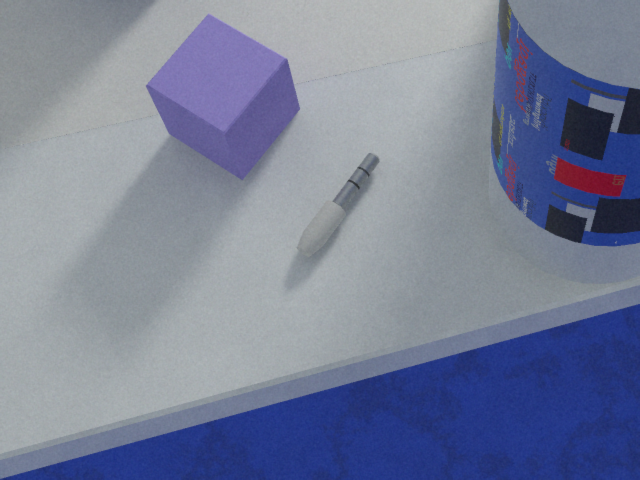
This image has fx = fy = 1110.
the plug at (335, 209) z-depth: 48 cm
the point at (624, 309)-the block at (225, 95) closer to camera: the block at (225, 95)
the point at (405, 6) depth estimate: 52 cm
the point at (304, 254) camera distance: 48 cm
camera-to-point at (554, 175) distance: 39 cm
